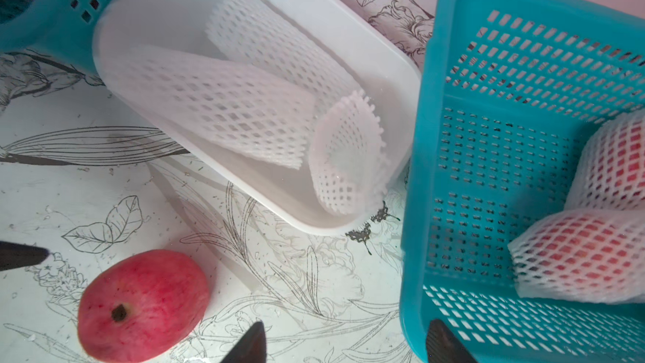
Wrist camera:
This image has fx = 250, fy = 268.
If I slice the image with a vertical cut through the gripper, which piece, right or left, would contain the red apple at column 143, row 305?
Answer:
left
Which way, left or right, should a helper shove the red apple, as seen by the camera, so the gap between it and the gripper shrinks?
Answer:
right
